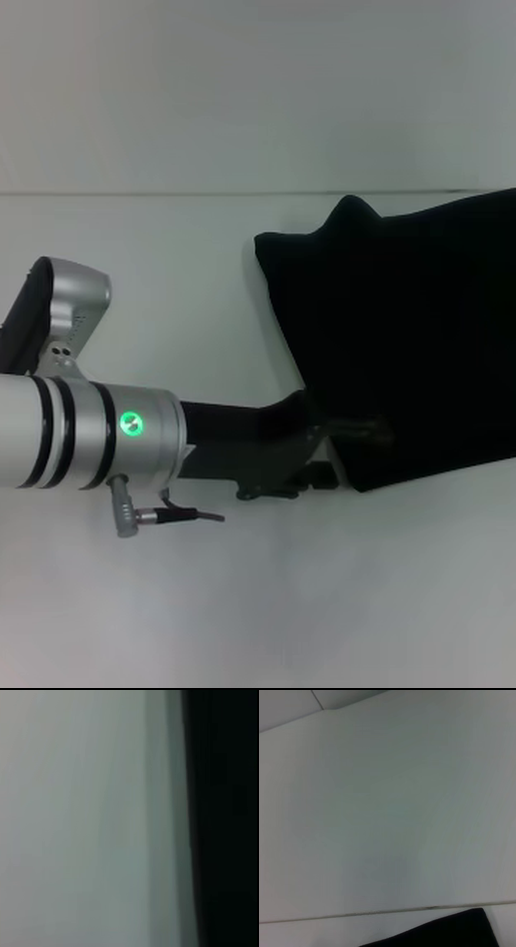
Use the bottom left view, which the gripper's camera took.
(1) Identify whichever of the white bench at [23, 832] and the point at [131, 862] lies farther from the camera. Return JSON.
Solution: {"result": "point at [131, 862]"}
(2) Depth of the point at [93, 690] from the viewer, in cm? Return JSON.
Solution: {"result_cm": 17.6}
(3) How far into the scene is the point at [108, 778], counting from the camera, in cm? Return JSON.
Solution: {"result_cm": 17.8}
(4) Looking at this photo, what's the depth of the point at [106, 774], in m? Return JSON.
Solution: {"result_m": 0.177}
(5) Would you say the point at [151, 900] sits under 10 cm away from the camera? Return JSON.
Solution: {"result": false}
